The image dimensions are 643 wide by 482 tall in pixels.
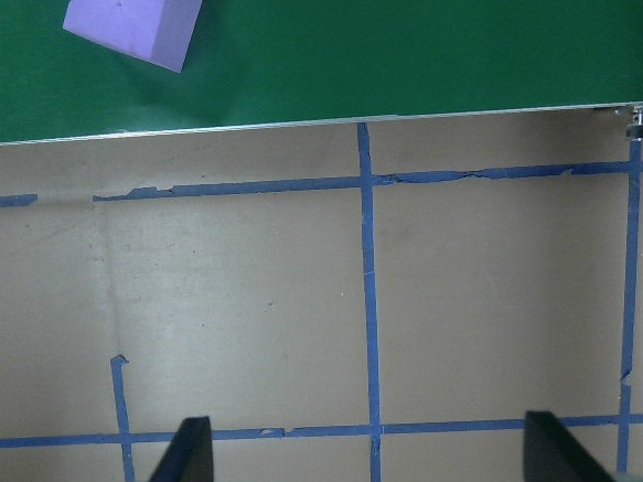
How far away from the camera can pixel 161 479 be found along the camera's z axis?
0.11 meters

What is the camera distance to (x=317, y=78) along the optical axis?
0.38 metres

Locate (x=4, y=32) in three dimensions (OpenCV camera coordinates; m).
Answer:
(-0.236, -0.156, 0.381)

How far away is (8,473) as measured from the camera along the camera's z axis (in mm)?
514

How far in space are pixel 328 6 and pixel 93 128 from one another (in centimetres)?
19.8

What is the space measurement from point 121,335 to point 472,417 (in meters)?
0.34

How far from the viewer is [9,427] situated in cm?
50.7

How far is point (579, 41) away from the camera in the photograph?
14.55 inches

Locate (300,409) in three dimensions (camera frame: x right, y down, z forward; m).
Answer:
(-0.020, 0.163, 0.493)

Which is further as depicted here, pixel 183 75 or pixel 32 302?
pixel 32 302

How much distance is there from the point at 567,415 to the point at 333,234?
284mm

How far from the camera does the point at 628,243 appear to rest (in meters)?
0.46

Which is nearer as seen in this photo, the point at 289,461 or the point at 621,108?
the point at 621,108

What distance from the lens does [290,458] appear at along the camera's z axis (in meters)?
0.50

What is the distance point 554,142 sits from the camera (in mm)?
448

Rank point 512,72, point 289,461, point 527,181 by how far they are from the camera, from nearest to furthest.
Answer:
point 512,72 → point 527,181 → point 289,461

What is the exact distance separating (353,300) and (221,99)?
8.41 inches

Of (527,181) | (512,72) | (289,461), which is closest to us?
(512,72)

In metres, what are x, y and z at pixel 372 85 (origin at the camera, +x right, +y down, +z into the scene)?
(0.038, -0.115, 0.377)

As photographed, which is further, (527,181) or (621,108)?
(527,181)

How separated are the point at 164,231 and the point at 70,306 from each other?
0.12 meters

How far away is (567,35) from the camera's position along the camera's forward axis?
1.212 feet

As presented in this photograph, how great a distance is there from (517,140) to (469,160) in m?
0.04
